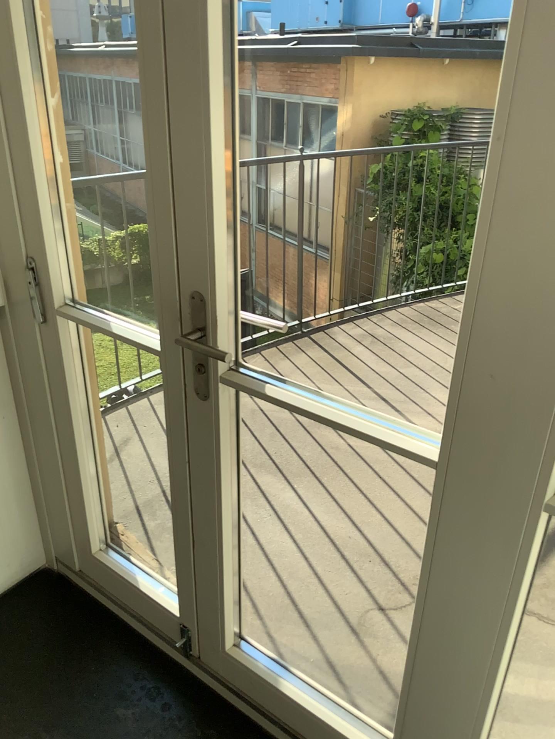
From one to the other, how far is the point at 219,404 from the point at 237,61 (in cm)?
141

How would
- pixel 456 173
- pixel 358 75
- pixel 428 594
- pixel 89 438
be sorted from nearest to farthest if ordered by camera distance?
1. pixel 428 594
2. pixel 89 438
3. pixel 358 75
4. pixel 456 173

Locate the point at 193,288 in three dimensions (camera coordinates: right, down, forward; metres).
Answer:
(-0.16, -0.15, 1.15)

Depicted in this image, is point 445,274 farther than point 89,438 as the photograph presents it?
Yes

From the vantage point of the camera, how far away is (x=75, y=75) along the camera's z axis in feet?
5.33

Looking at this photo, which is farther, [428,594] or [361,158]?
[361,158]

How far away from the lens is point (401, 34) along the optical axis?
2762 mm

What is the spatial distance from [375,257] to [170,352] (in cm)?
233

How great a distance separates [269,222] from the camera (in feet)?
8.30

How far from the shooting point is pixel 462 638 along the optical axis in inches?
41.3

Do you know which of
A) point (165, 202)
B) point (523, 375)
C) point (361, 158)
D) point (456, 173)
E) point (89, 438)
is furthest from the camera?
point (456, 173)

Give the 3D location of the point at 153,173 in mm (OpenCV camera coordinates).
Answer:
(-228, -353, 1116)

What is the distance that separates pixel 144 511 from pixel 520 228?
1.95m

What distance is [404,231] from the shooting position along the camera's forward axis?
11.6 ft

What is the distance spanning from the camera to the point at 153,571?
2008 millimetres

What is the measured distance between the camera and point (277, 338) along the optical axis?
9.38ft

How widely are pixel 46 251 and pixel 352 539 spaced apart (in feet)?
4.49

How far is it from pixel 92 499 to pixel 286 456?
973 millimetres

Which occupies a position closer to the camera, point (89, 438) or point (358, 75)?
point (89, 438)

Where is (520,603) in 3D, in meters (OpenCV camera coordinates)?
(0.40, 0.39, 1.00)

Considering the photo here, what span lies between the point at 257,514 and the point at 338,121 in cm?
173

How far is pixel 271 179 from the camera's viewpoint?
246 centimetres

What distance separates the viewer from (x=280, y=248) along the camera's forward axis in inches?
104
